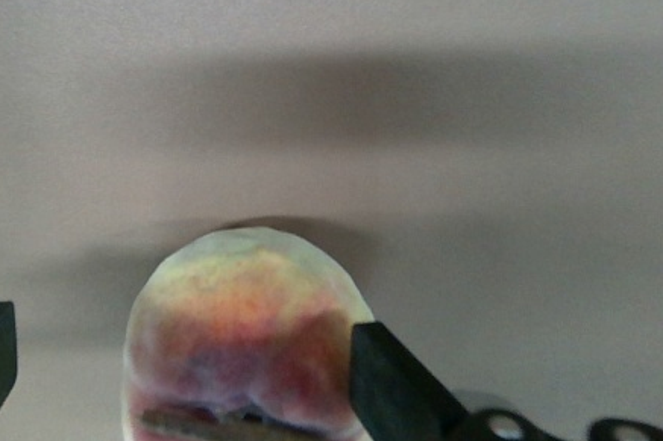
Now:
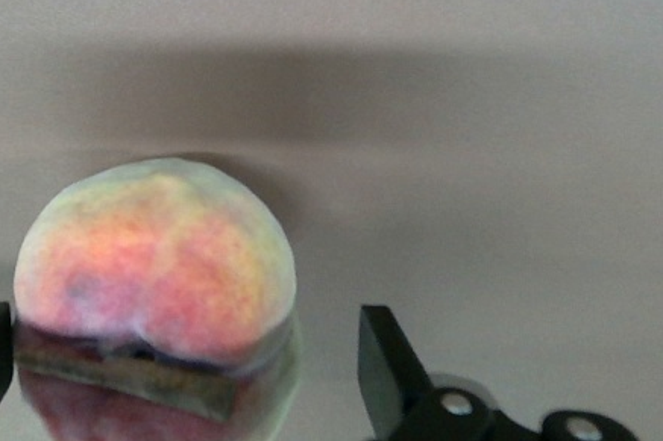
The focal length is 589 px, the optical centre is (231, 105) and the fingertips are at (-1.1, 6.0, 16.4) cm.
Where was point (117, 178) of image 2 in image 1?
[224, 252]
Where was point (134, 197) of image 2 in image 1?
[247, 274]
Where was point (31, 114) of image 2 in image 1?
[130, 192]
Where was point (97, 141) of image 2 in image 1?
[191, 211]
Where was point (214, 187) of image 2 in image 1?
[313, 262]
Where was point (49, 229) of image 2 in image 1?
[169, 302]
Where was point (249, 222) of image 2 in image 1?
[348, 297]
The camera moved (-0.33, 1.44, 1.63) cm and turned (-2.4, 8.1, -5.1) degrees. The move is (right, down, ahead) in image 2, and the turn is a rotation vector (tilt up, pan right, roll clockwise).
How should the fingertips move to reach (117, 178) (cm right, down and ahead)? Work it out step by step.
Same point in image 1: (224, 252)
Lens distortion: small
Without the rotation = (224, 252) rotated by (2.4, -8.1, 5.1) degrees = (129, 223)
Shift in y = 223 - 178 = 45 px
Pixels from centre = 223 - 105 = 118 px
Depth = (focal length * move down - pixels from centre * move ahead) / shift = (589 * 1.44 - 118 * 1.63) / 45 = (848.16 - 192.34) / 45 = 655.82 / 45 = 14.6 cm
Right of the camera = (x - centre x) * depth / focal length = (117 - 231) * 14.6 / 589 = -2.8 cm
Down from the camera = (y - centre y) * depth / focal length = (178 - 105) * 14.6 / 589 = 1.8 cm
From the fingertips = (right, down, depth) - fingertips = (-2.8, 1.8, 14.6) - (-1.1, 6.0, 16.4) = (-1.7, -4.2, -1.8) cm
Between the fingers? no
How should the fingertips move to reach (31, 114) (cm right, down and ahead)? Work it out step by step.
Same point in image 1: (130, 192)
Lens distortion: small
Without the rotation = (130, 192) rotated by (2.4, -8.1, 5.1) degrees = (36, 156)
Shift in y = 156 - 114 = 42 px
Pixels from centre = 156 - 105 = 51 px
Depth = (focal length * move down - pixels from centre * move ahead) / shift = (589 * 1.44 - 51 * 1.63) / 42 = (848.16 - 83.13) / 42 = 765.03 / 42 = 18.2 cm
Right of the camera = (x - centre x) * depth / focal length = (31 - 231) * 18.2 / 589 = -6.2 cm
Down from the camera = (y - centre y) * depth / focal length = (114 - 105) * 18.2 / 589 = 0.3 cm
From the fingertips = (right, down, depth) - fingertips = (-6.2, 0.3, 18.2) - (-1.1, 6.0, 16.4) = (-5.1, -5.7, 1.8) cm
Between the fingers? no
